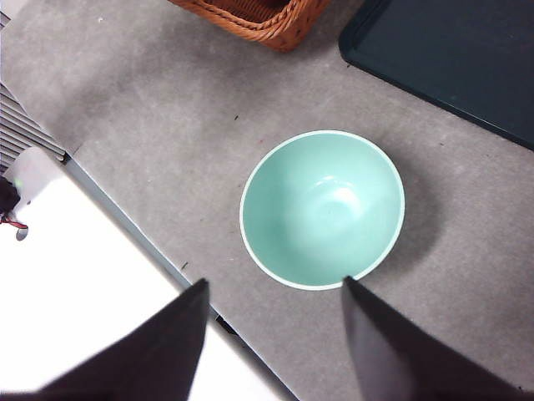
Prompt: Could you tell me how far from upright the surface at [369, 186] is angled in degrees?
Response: 33

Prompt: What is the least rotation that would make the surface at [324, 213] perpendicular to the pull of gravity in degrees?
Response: 4

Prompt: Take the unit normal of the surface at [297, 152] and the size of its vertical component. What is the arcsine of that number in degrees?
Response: 29

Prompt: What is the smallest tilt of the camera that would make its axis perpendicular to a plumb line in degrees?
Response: 62

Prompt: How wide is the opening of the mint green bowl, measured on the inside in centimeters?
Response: 11.4

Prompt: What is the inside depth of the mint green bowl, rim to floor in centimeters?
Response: 5.5

